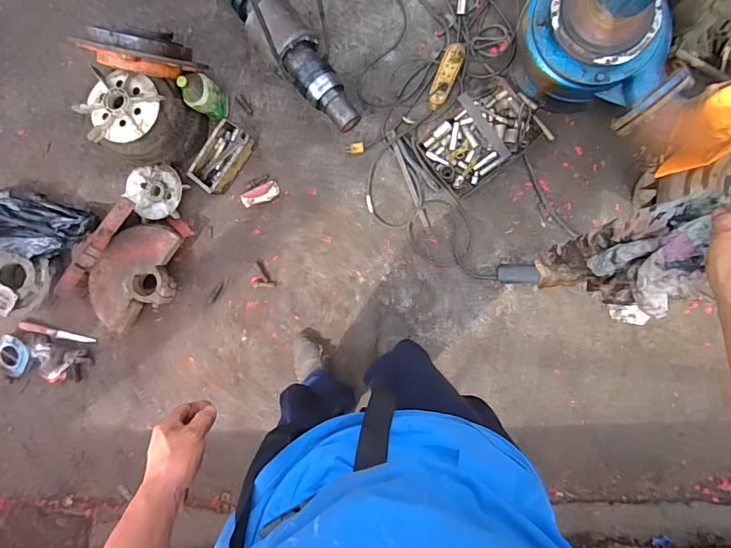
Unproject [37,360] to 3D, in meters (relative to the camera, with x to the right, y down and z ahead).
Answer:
(-1.031, 0.271, 1.425)

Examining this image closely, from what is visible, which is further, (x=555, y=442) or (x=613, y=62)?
(x=555, y=442)

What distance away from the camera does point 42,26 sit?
4.715 feet

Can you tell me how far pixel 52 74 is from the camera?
1436 millimetres

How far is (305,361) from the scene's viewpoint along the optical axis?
1350mm

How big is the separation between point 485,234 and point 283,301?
0.661 m

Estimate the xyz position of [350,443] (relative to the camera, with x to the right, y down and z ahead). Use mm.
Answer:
(-15, 176, 473)

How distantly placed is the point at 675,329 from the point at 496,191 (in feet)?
2.307

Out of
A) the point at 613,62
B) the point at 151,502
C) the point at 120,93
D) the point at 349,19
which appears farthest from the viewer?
the point at 349,19

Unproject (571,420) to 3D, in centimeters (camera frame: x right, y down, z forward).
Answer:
(61.6, 43.7, 134.4)

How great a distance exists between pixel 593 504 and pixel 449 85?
4.289 feet

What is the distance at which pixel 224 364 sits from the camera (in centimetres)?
142.4

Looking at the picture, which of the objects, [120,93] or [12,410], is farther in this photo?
[12,410]

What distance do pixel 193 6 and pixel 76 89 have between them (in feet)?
1.533

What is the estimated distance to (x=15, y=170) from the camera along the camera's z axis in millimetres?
1445

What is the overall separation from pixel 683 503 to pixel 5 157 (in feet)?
7.649

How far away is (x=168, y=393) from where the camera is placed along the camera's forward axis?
1421 millimetres

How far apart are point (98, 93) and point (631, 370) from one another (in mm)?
1762

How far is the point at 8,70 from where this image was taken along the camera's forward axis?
1.456 m

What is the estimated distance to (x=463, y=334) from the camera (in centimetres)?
135.8

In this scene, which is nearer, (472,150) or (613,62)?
(613,62)

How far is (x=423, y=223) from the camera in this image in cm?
137.1

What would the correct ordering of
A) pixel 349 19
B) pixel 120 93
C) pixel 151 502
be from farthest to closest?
pixel 349 19 > pixel 120 93 > pixel 151 502
